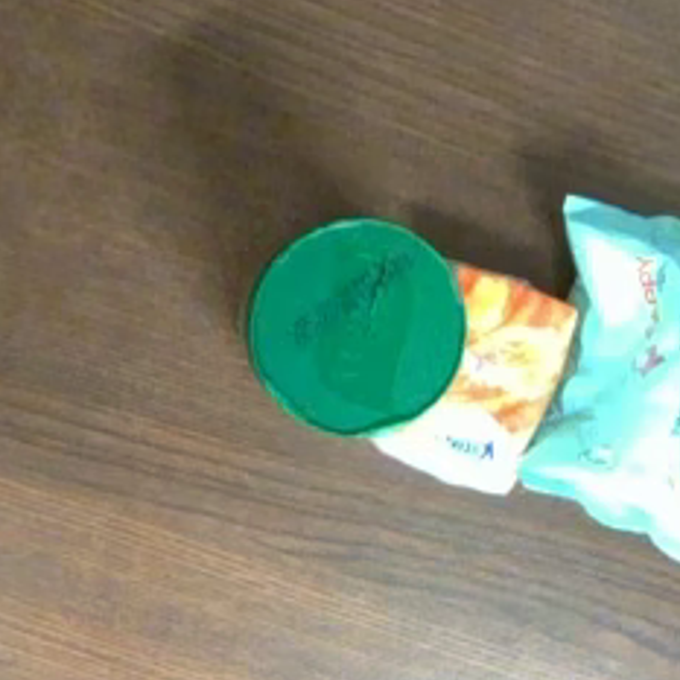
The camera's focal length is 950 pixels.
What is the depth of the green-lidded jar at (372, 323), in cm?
28.6
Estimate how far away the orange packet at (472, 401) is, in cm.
34.3
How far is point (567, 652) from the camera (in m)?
0.37
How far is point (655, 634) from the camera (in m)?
0.37
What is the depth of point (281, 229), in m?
0.37
